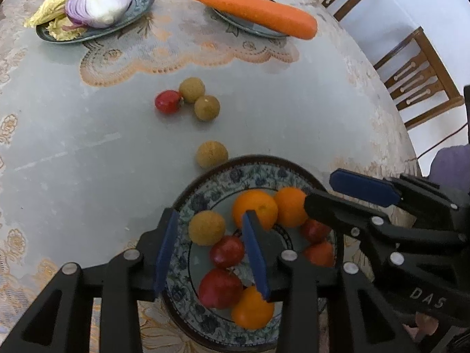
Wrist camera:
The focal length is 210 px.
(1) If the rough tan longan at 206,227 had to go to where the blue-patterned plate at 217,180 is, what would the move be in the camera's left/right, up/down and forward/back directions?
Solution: 0.3 inches to the right, then 1.2 inches up, then 1.0 inches forward.
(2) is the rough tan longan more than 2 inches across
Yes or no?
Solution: No.
